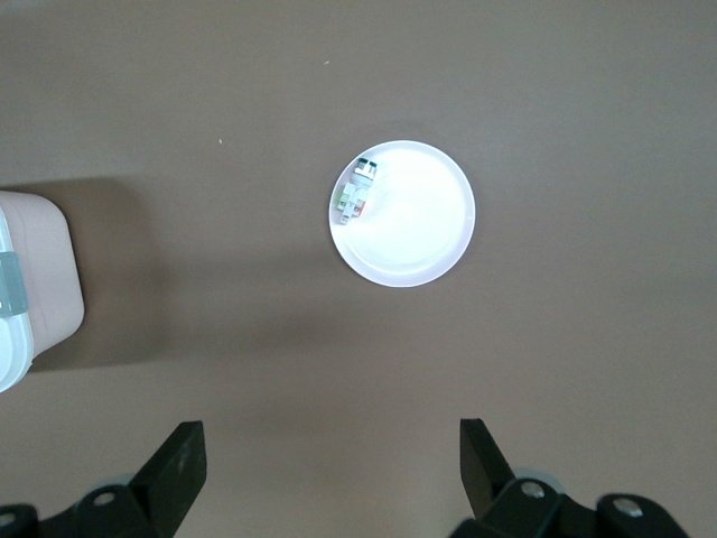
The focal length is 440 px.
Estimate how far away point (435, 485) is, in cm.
62.1
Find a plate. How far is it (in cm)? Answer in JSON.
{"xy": [411, 232], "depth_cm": 56.6}
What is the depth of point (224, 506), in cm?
63.3
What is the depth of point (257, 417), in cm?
61.1
